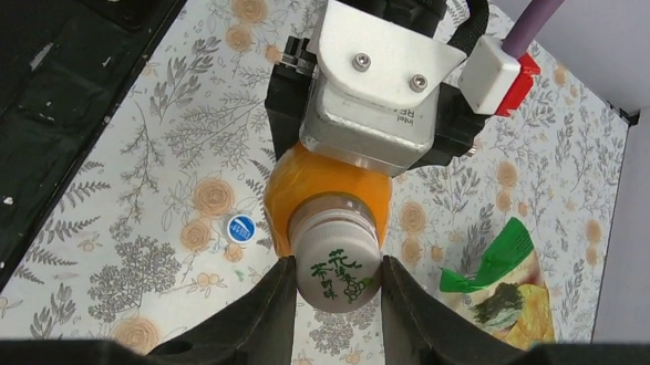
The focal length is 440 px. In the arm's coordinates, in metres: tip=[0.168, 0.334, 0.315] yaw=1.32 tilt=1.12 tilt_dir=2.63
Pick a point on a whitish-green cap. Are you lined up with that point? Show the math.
Whitish-green cap: pixel (340, 264)
Where the gripper would land if it went straight down: (339, 267)
Error right in the image: about -0.002 m
Error up in the image: about 0.000 m
Image right, in the arm's axes = (cos(yaw), sin(yaw)) = (cos(1.32), sin(1.32)) = (0.248, 0.969)
Image up, in the arm's axes = (-sin(yaw), cos(yaw)) = (-0.969, 0.248)
Move = error right * image right + error up * image up = -0.002 * (0.248, 0.969) + 0.000 * (-0.969, 0.248) = (0.000, -0.002) m
Target = tip + move = (0.168, 0.334) + (0.000, -0.002) = (0.168, 0.332) m
Distance to move = sqrt(0.000^2 + (-0.002)^2) = 0.002 m
Lined up (within 0.02 m)? 0.002 < 0.02, so yes
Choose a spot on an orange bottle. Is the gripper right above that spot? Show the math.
Orange bottle: pixel (322, 194)
Where the gripper would land if it went straight down: (339, 267)
Error right in the image: about 0.000 m
Error up in the image: about 0.029 m
Image right, in the arm's axes = (cos(yaw), sin(yaw)) = (cos(1.32), sin(1.32)) = (0.248, 0.969)
Image up, in the arm's axes = (-sin(yaw), cos(yaw)) = (-0.969, 0.248)
Move = error right * image right + error up * image up = 0.000 * (0.248, 0.969) + 0.029 * (-0.969, 0.248) = (-0.028, 0.007) m
Target = tip + move = (0.168, 0.334) + (-0.028, 0.007) = (0.140, 0.341) m
Distance to move = sqrt((-0.028)^2 + 0.007^2) = 0.029 m
Lined up (within 0.02 m)? 0.029 >= 0.02, so no
